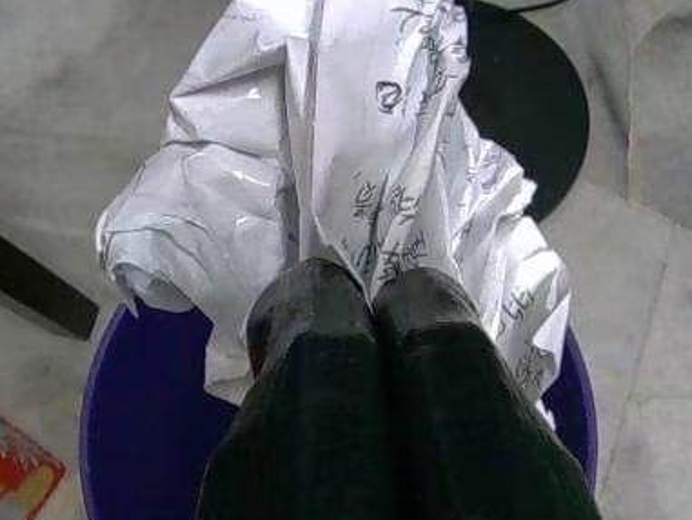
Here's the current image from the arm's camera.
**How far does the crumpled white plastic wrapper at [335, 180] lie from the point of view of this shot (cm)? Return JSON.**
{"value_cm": 11.8}

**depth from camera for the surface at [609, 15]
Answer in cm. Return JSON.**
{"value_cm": 77.6}

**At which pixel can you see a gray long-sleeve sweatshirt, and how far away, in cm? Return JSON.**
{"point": null, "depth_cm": null}

